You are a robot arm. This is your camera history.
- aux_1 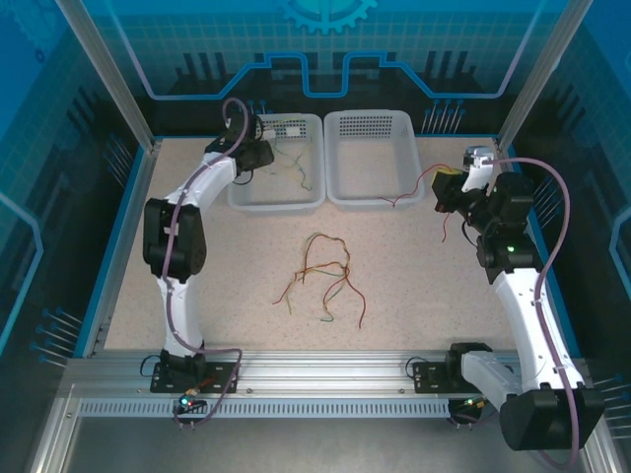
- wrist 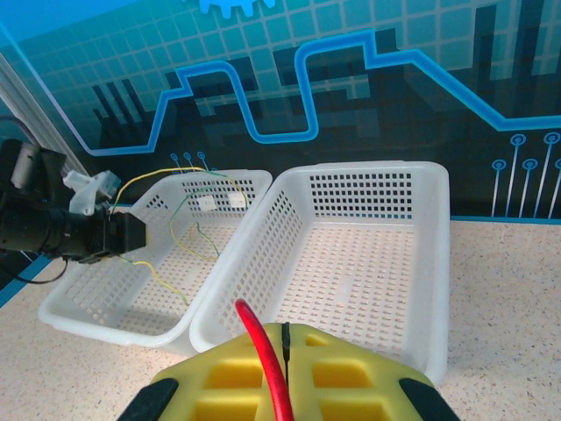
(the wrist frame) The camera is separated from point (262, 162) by 65 centimetres.
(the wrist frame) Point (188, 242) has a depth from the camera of 68 centimetres.
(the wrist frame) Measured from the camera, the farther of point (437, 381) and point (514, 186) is point (514, 186).
